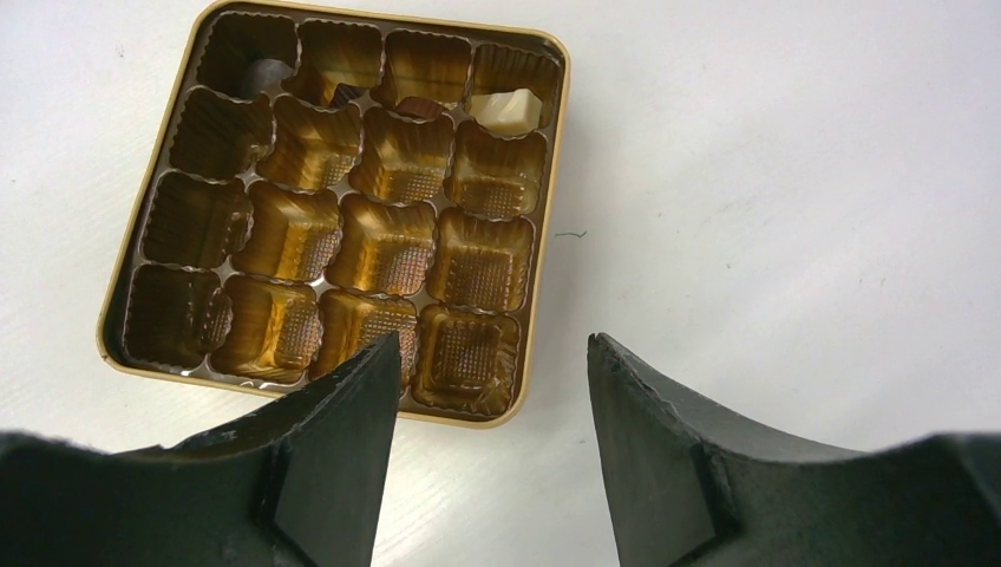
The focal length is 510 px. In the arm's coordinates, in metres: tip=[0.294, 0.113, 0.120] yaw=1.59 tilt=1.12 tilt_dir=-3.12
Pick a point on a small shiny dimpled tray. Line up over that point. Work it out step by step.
Small shiny dimpled tray: at (342, 212)
Going straight down, the gripper lands at: (494, 366)
Error right in the picture ~ -0.066 m
Error up in the picture ~ 0.064 m
Picture right, in the arm's axes = (cos(yaw), sin(yaw)) = (cos(1.59), sin(1.59)) = (-0.019, 1.000)
Picture up, in the arm's axes = (-sin(yaw), cos(yaw)) = (-1.000, -0.019)
Move = error right * picture right + error up * picture up = -0.066 * (-0.019, 1.000) + 0.064 * (-1.000, -0.019) = (-0.063, -0.067) m
Goal = tip + move = (0.294, 0.113) + (-0.063, -0.067) = (0.231, 0.046) m
Length of the move = sqrt((-0.063)**2 + (-0.067)**2) = 0.092 m
Lined up already (within 0.02 m)? 0.092 >= 0.02, so no
